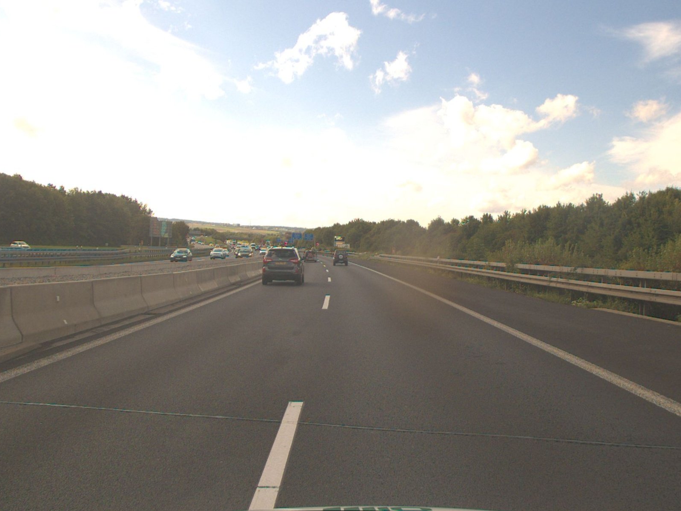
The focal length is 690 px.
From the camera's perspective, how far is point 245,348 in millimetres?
11103

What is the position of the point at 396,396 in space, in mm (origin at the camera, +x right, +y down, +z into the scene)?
(604, 1450, 7430)

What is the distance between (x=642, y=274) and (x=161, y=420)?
15591mm

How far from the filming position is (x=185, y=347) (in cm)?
1111

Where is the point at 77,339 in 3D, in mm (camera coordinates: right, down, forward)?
(-4684, 1422, 12262)

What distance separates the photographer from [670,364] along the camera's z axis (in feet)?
31.7

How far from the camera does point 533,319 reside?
16.0 metres

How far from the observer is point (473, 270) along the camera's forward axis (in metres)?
39.6

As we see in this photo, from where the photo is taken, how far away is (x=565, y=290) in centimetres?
2563

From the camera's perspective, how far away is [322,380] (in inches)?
330

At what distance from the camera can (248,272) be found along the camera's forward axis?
39.1m

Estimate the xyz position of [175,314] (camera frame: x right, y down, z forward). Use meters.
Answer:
(-3.96, 1.37, 16.56)

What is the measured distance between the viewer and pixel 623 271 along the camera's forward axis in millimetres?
19611

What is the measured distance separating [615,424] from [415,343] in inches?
220

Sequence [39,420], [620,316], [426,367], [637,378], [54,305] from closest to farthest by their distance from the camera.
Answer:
1. [39,420]
2. [637,378]
3. [426,367]
4. [54,305]
5. [620,316]

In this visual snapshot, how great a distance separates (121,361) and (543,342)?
696 centimetres

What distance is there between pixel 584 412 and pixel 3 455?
5112 mm

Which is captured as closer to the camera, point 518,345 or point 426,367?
point 426,367

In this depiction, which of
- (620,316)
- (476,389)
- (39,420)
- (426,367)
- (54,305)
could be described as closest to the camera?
(39,420)

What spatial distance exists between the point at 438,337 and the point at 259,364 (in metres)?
4.13

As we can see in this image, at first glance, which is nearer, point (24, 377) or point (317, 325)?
point (24, 377)

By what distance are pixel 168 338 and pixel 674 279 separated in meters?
13.7

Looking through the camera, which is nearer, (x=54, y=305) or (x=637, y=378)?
(x=637, y=378)
